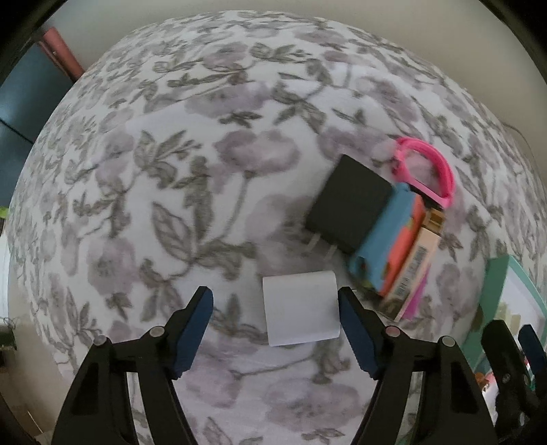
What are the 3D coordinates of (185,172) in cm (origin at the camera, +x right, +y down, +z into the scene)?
(-7.3, -5.2, 16.0)

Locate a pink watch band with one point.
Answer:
(427,171)

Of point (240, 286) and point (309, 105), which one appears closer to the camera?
point (240, 286)

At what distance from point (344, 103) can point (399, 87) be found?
9.6 centimetres

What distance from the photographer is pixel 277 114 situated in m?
0.165

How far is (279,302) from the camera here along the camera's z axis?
4.50 inches

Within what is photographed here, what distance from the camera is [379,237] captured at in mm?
112

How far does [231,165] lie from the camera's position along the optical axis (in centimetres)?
15.8

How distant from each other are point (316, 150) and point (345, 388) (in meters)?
0.189

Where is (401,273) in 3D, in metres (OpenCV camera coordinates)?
(0.081, 0.024, 0.113)

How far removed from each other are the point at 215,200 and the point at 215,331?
9.7cm

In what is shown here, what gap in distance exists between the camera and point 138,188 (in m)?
0.160

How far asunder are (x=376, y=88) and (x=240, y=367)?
29.1 cm

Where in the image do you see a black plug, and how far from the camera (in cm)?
(349, 202), 12.0 cm

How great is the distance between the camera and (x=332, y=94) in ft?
0.523

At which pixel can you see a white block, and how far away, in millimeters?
(301,308), 112 millimeters

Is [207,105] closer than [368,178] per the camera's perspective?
No

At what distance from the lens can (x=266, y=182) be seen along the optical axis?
154mm

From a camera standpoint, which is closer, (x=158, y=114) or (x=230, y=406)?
(x=230, y=406)

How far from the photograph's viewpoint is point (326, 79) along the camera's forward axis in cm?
17.2
